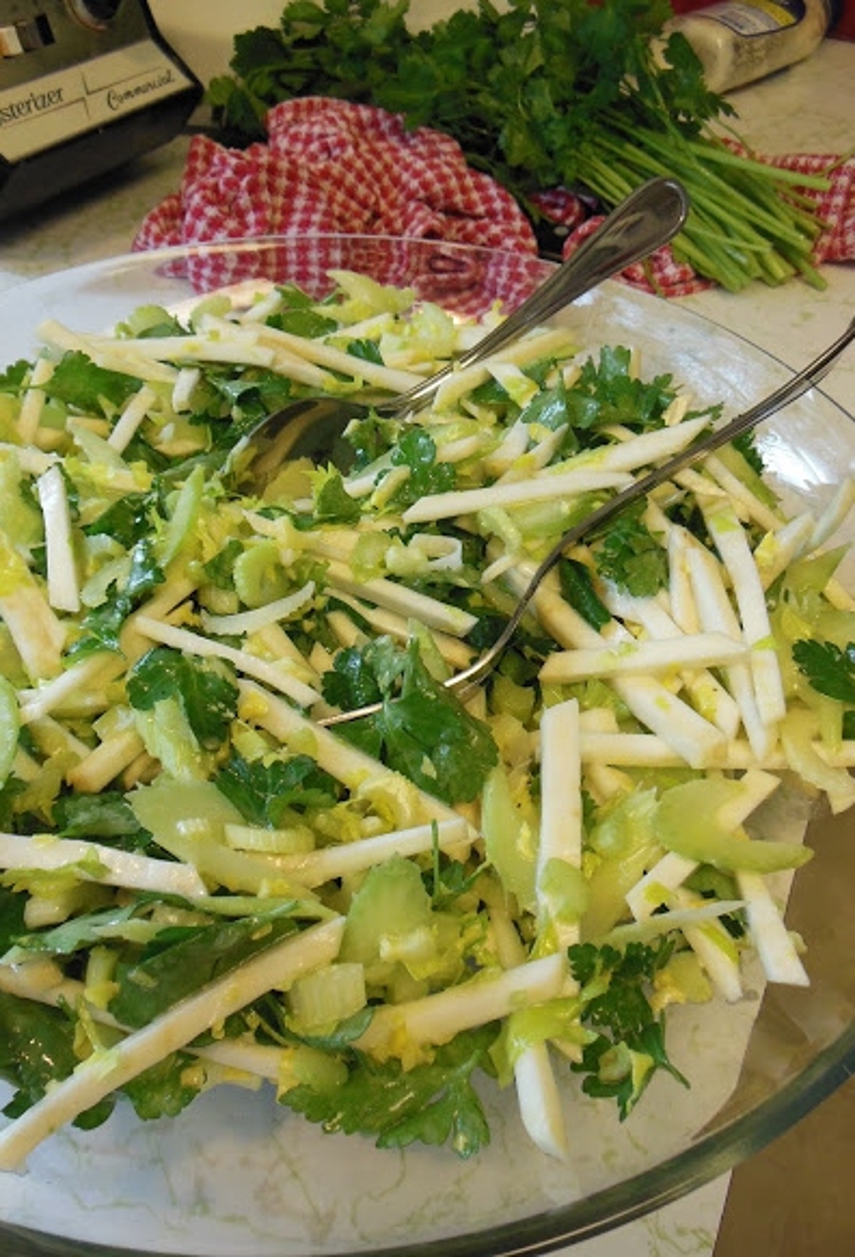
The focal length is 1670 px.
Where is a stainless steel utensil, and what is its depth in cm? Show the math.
Position in the image: (540, 305)
Endpoints: (242, 478), (687, 201)
Span in pixels = √((687 - 242)² + (478 - 201)²) = 524 px
True span ≈ 17.0 cm
Distance from the camera = focal length · true span / span in pixels = 1670 · 17.0 / 524 = 54.2 cm
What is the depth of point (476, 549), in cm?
48.5
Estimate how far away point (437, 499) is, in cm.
47.9
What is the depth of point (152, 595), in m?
0.458
